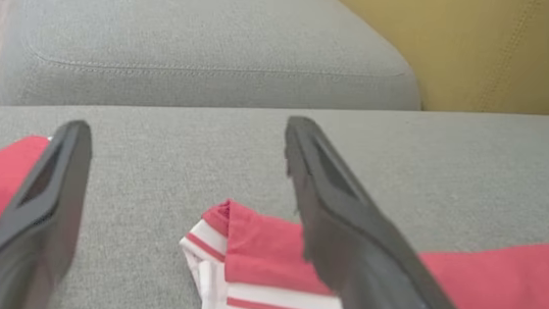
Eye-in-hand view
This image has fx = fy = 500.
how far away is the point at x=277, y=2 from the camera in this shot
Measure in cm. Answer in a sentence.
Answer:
The estimated depth of the point at x=277, y=2 from the camera is 74.2 centimeters.
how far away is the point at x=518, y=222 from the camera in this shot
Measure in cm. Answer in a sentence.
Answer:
The estimated depth of the point at x=518, y=222 from the camera is 37.7 centimeters.
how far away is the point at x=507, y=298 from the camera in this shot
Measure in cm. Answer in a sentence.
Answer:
The estimated depth of the point at x=507, y=298 from the camera is 27.4 centimeters.
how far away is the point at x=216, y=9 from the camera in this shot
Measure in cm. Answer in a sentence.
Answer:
The estimated depth of the point at x=216, y=9 from the camera is 66.3 centimeters.
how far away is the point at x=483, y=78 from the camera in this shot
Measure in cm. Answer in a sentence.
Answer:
The estimated depth of the point at x=483, y=78 from the camera is 71.0 centimeters.
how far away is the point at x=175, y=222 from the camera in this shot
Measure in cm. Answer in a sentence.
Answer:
The estimated depth of the point at x=175, y=222 from the camera is 29.7 centimeters.
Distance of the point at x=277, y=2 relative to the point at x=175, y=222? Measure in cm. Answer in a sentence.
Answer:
The distance of the point at x=175, y=222 from the point at x=277, y=2 is about 52.4 centimeters.
